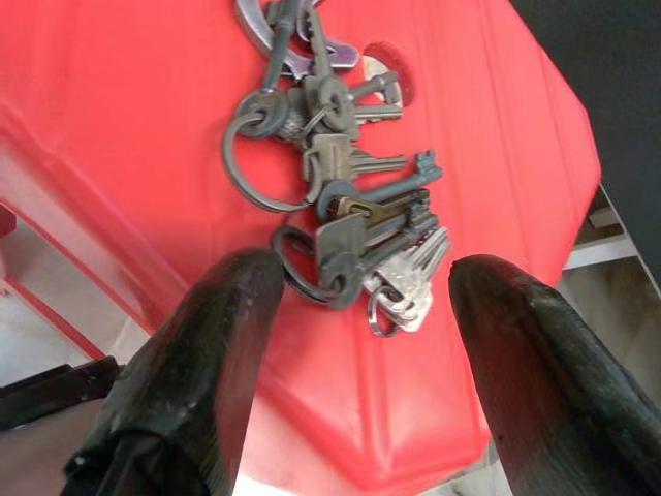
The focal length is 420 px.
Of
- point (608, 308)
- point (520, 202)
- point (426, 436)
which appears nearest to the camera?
point (426, 436)

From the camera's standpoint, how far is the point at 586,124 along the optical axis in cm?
24.7

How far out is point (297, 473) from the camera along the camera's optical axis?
0.14m

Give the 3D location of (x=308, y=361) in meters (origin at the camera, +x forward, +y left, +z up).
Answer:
(0.124, 0.006, -0.035)

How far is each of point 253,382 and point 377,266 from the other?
6.6 cm

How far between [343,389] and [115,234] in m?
0.08

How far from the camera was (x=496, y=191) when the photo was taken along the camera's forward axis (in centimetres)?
19.2

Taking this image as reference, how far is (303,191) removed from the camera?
0.455ft

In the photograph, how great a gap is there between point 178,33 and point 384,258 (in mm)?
94

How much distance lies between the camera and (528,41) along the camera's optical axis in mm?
235

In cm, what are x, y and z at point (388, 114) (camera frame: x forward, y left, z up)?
(16.7, -2.4, 5.1)

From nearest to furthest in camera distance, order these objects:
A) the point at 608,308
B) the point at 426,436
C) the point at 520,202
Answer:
the point at 426,436 < the point at 520,202 < the point at 608,308

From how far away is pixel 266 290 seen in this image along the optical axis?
90mm

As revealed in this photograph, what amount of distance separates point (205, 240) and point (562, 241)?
178mm

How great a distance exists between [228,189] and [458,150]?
4.29 inches

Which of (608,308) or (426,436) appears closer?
(426,436)

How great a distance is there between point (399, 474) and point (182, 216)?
10.2 centimetres

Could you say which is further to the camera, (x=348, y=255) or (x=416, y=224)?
(x=416, y=224)

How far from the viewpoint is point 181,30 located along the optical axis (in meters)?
0.13

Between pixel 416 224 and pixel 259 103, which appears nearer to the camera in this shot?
pixel 259 103

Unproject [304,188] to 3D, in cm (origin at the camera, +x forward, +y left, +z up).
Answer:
(13.9, 0.8, 1.8)

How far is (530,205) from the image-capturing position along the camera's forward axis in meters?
0.20

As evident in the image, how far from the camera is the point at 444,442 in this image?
13.9cm
